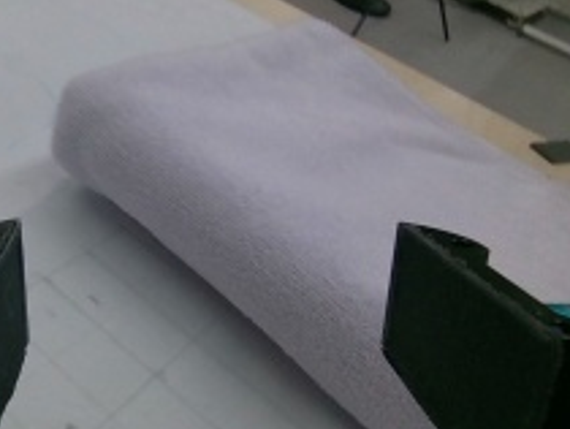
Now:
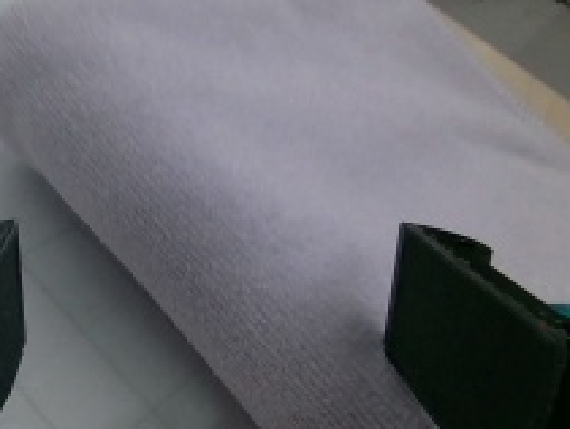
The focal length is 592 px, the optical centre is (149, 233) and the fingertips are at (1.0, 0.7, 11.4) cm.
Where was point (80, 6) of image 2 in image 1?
[117, 76]
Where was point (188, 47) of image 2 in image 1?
[189, 99]
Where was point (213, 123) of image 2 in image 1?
[213, 141]
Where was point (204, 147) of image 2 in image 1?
[210, 156]
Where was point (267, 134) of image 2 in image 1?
[250, 146]
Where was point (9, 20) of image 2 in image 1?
[71, 90]
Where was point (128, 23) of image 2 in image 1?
[149, 84]
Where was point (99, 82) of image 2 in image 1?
[136, 122]
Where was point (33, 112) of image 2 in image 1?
[94, 146]
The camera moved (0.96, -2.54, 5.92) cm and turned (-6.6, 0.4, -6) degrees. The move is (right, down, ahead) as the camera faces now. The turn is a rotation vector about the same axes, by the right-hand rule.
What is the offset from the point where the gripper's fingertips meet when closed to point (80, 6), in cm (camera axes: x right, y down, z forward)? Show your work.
Match in image 1: (117, 76)
Lens distortion: small
Without the rotation = (117, 76) rotated by (6.6, -0.4, 6) degrees = (132, -2)
Parallax in x = 132 - 80 = 52 px
Pixels from centre = 132 - 149 = -17 px
Depth = (focal length × move right - pixels from centre × move ahead) / parallax = (592 × 0.96 - (-17) × 5.92) / 52 = (568.32 - (-100.64)) / 52 = 668.96 / 52 = 12.9 cm
Right of the camera = (x - centre x) × depth / focal length = (80 - 149) × 12.9 / 592 = -1.5 cm
Down from the camera = (y - centre y) × depth / focal length = (6 - 233) × 12.9 / 592 = -4.9 cm
From the fingertips = (right, down, depth) - fingertips = (-1.5, -4.9, 12.9) - (1.0, 0.7, 11.4) = (-2.5, -5.6, 1.5) cm
Between the fingers? no
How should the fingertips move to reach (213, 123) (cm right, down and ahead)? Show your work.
Match in image 1: (213, 141)
Lens distortion: small
Without the rotation = (213, 141) rotated by (6.6, -0.4, 6) degrees = (223, 77)
Parallax in y = 77 - 123 = -46 px
Pixels from centre = 77 - 233 = -156 px
Depth = (focal length × move down - pixels from centre × move ahead) / parallax = (592 × (-2.54) - (-156) × 5.92) / (-46) = (-1503.68 - (-923.52)) / (-46) = -580.16 / (-46) = 12.6 cm
Right of the camera = (x - centre x) × depth / focal length = (213 - 149) × 12.6 / 592 = 1.4 cm
Down from the camera = (y - centre y) × depth / focal length = (123 - 233) × 12.6 / 592 = -2.3 cm
From the fingertips = (right, down, depth) - fingertips = (1.4, -2.3, 12.6) - (1.0, 0.7, 11.4) = (0.4, -3.0, 1.2) cm
Between the fingers? no
